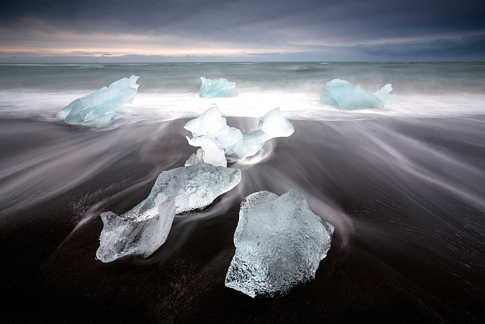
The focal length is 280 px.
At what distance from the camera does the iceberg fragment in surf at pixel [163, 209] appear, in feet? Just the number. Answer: 4.9
